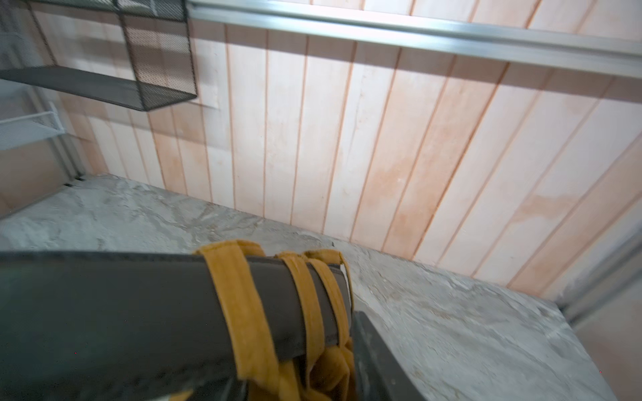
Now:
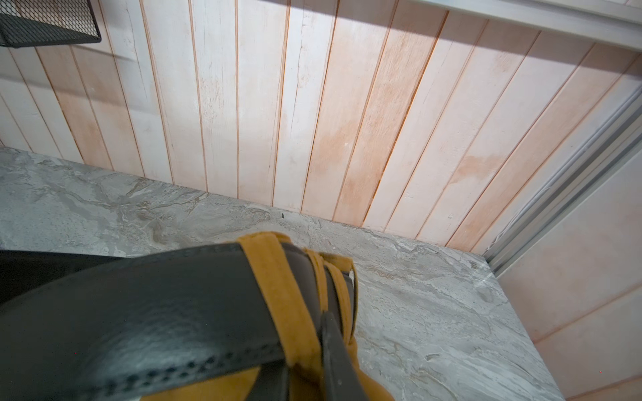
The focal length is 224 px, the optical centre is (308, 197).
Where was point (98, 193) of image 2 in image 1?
[177, 216]
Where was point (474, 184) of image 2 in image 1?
[542, 225]
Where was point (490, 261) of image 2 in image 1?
[563, 309]
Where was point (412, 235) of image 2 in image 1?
[468, 272]
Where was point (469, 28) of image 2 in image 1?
[533, 75]
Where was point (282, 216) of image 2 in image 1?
[332, 244]
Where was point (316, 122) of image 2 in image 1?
[370, 159]
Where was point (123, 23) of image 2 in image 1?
[211, 80]
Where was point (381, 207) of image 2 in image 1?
[433, 241]
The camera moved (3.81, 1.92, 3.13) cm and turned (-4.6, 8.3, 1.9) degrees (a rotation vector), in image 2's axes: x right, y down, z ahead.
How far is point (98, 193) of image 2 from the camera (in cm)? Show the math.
Same point in image 1: (177, 216)
Lens distortion: small
With the camera's turn undone = (177, 216) rotated by (4.6, -8.3, -1.9) degrees = (130, 204)
Parallax in x = 130 - 98 = 32 px
Pixels from centre = 130 - 308 = -178 px
Depth = (focal length * move right - pixels from centre * move ahead) / parallax = (224 * 3.81 - (-178) * 3.13) / 32 = (853.44 - (-557.14)) / 32 = 1410.58 / 32 = 44.1 cm
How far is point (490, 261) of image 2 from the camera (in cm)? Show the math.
Same point in image 1: (563, 309)
Lens distortion: small, but non-square pixels can throw off triangulation
Estimated depth ≈ 45.5 cm
